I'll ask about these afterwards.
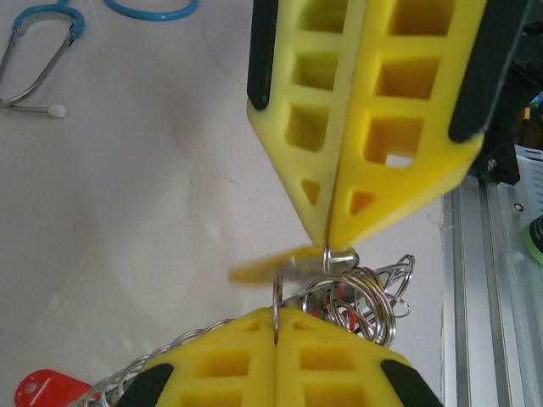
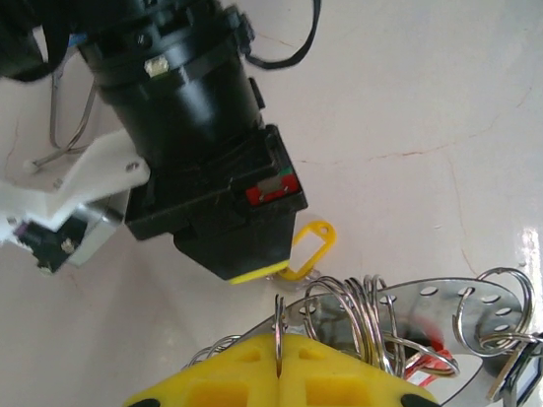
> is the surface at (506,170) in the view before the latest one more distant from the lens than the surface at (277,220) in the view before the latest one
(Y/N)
Y.
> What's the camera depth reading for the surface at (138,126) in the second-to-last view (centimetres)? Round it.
31
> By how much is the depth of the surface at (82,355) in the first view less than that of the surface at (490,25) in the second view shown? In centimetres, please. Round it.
11
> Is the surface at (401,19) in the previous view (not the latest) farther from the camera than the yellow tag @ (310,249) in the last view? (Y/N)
N.
